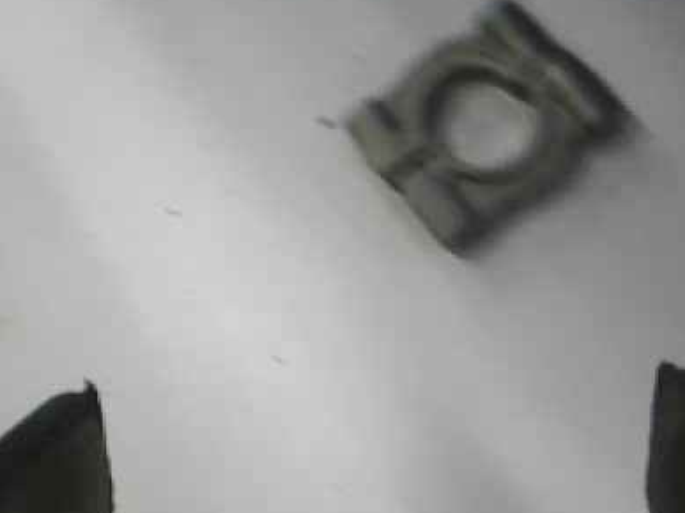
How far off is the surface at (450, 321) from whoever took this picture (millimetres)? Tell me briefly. The z-distance from the camera to the surface at (450, 321) is 207 mm.
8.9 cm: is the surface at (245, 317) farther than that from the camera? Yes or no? yes
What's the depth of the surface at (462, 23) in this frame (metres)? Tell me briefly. In camera coordinates, the surface at (462, 23) has a depth of 0.22 m.
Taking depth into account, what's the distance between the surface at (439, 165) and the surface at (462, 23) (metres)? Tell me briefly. The 3D distance between the surface at (439, 165) and the surface at (462, 23) comes to 0.04 m.
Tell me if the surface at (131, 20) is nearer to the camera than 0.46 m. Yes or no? yes
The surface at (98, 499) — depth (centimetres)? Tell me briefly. Seen from the camera, the surface at (98, 499) lies at a depth of 11 cm.
